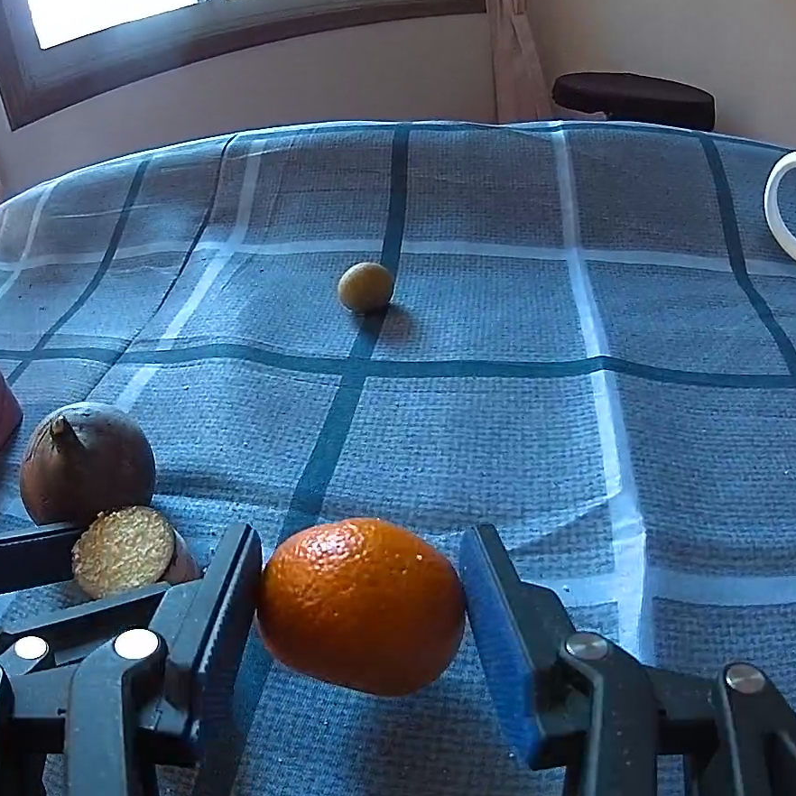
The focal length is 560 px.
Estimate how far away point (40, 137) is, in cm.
97.1
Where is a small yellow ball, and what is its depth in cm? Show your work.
Pixel: (367, 283)
Edge pixels: (337, 287), (393, 287)
Apparent span = 393 - 337 = 56 px
Real span ~ 2.7 cm
Distance = focal length * real span / apparent span = 560 * 2.7 / 56 = 27.0 cm
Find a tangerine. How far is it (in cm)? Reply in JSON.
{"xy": [362, 606], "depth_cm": 9.9}
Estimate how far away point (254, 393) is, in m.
0.235
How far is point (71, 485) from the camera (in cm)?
15.6
